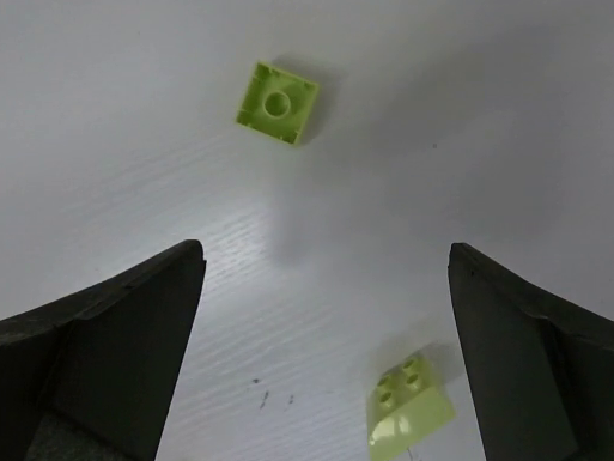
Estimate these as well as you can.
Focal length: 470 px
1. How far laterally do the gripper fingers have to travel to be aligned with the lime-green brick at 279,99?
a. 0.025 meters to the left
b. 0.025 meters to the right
a. 0.025 meters to the left
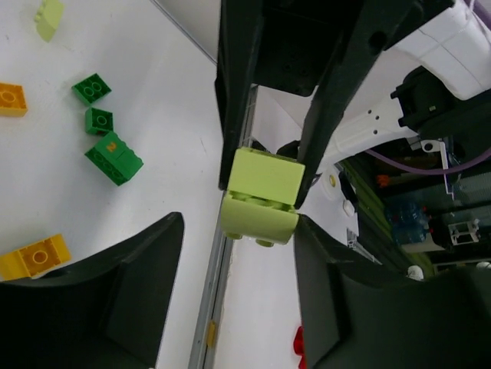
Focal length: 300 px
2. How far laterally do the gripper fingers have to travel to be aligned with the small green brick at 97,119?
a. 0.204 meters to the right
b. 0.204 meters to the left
b. 0.204 meters to the left
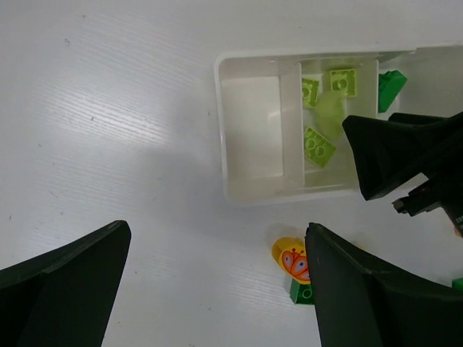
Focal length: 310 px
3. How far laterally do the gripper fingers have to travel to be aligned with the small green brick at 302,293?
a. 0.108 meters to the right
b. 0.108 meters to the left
a. 0.108 meters to the right
